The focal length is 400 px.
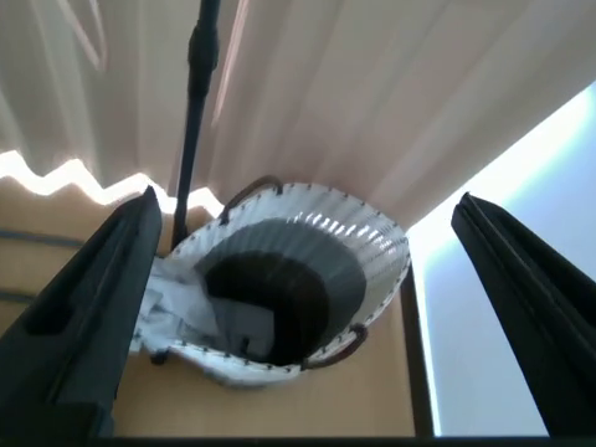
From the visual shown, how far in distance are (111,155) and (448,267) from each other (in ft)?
3.127

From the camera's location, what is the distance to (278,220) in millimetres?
897

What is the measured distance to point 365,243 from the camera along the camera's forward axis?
2.911ft

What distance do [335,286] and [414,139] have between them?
40.2cm

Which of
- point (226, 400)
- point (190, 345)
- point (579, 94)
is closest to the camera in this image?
point (190, 345)

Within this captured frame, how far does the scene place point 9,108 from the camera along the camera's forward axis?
861 millimetres

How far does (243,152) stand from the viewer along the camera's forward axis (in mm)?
1093

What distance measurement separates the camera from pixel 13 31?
70.4 centimetres

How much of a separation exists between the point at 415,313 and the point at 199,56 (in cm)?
101.6

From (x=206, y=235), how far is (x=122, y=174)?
20.99 inches

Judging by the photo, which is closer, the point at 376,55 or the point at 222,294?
the point at 376,55

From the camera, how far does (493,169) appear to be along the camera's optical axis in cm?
96.2

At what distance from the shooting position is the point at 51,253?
97.5 centimetres

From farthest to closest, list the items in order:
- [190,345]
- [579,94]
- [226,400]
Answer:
[226,400]
[579,94]
[190,345]

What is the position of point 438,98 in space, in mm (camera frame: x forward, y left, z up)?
(880, -303, 269)

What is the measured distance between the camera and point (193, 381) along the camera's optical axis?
0.988 metres

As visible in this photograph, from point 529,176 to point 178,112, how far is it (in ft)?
2.645

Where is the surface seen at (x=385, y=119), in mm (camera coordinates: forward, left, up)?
(953, -205, 242)

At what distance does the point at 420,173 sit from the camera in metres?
1.068

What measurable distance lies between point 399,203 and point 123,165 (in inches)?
30.92

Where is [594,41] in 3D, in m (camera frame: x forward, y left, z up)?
(0.724, -0.520, 0.320)

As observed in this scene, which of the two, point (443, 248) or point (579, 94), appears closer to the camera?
point (579, 94)

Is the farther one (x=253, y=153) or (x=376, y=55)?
(x=253, y=153)
